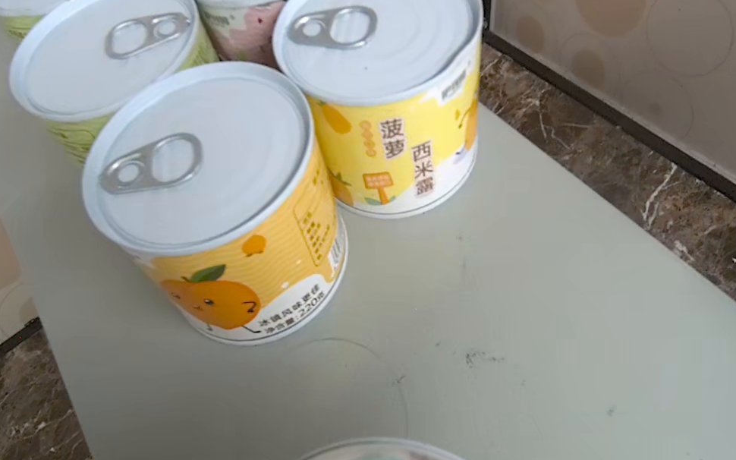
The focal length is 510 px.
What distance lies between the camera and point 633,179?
0.623m

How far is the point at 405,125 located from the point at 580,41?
67.9cm

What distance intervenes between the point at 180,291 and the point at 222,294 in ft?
0.046

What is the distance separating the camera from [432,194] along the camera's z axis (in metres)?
0.210

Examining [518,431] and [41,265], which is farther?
[41,265]

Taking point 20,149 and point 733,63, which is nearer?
point 20,149

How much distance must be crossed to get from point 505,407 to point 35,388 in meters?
0.624

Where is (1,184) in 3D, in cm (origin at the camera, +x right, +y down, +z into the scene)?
(-18.4, -2.1, 26.3)

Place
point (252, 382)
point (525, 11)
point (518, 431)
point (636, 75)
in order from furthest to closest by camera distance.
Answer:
point (525, 11), point (636, 75), point (252, 382), point (518, 431)

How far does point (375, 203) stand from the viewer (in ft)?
0.690

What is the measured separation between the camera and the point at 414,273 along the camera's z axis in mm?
200

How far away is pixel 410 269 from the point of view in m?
0.202

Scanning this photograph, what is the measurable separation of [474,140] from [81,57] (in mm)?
159

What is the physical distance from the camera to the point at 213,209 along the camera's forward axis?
6.06 inches

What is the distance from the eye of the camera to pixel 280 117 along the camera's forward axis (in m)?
0.171

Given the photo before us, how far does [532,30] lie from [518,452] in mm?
775

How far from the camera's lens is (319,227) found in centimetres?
17.6

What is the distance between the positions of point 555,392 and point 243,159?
0.410 feet

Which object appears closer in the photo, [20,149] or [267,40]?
[267,40]

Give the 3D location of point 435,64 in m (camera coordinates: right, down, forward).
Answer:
(0.023, -0.051, 0.173)

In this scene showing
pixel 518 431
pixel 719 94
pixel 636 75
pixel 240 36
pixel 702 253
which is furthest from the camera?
pixel 636 75

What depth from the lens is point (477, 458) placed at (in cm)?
16.0

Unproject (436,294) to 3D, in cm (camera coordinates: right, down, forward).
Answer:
(2.6, 2.4, 19.4)
